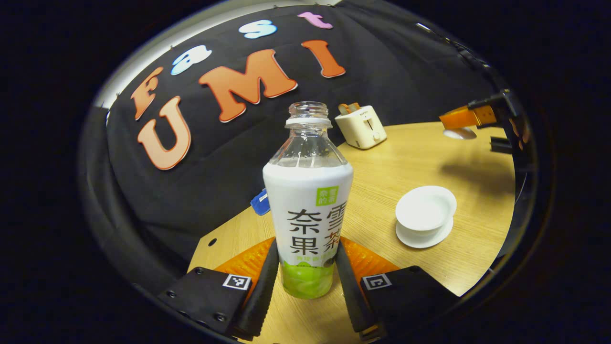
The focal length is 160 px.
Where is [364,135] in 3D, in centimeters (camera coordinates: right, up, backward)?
(22.2, 17.4, -53.4)

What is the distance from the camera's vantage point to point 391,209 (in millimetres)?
256

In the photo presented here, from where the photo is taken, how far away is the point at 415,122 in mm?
735

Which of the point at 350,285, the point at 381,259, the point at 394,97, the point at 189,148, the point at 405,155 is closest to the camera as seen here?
the point at 350,285

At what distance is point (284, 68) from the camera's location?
1.713 ft

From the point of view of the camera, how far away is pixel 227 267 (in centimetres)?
7.6

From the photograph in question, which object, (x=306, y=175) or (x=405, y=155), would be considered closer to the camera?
(x=306, y=175)

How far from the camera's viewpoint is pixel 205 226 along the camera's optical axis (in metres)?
0.645

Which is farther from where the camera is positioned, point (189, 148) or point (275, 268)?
point (189, 148)

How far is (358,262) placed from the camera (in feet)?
0.292

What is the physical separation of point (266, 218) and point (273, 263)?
0.403 metres

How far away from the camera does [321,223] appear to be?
0.085 m

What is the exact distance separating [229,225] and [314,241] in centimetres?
61.2

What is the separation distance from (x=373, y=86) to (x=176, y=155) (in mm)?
1133

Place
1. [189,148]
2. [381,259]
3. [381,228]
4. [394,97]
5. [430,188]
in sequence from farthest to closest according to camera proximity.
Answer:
1. [394,97]
2. [189,148]
3. [381,228]
4. [430,188]
5. [381,259]

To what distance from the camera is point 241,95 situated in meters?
0.513

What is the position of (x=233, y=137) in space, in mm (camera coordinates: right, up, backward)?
(-305, 183, -574)

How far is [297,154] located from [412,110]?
1.013 m

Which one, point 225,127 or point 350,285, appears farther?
point 225,127

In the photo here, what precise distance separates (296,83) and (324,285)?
0.758 m

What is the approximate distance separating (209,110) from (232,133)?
16.2cm

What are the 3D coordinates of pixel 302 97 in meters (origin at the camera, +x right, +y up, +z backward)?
(-0.017, 0.407, -0.614)

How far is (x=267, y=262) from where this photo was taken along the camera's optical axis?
0.303 feet
